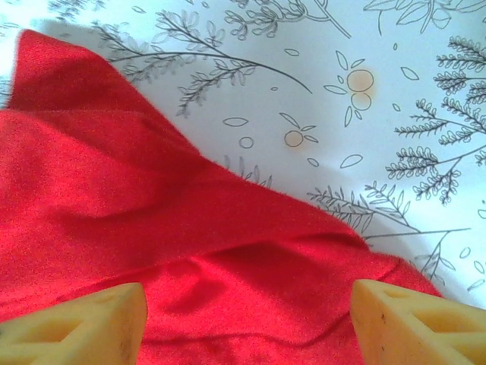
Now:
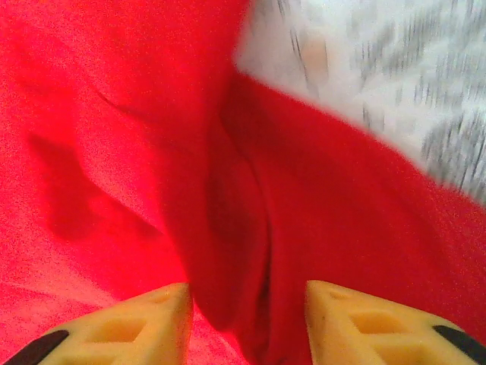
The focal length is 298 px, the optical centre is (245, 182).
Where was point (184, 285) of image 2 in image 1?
on the gripper
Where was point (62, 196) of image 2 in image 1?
out of view
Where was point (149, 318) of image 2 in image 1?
on the gripper
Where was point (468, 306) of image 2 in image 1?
out of view
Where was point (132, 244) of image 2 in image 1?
out of view
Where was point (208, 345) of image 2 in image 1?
out of view
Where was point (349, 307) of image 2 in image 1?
on the gripper
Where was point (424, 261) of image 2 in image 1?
out of view
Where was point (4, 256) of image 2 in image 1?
out of view
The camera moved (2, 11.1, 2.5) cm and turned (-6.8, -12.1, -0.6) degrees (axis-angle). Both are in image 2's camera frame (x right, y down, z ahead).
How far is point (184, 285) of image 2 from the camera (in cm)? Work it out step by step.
Match in image 1: it moves with the camera, so can't triangulate
Depth ≈ 8.6 cm
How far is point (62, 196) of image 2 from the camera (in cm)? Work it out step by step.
Match in image 1: out of view, so can't triangulate
Depth ≈ 13.2 cm
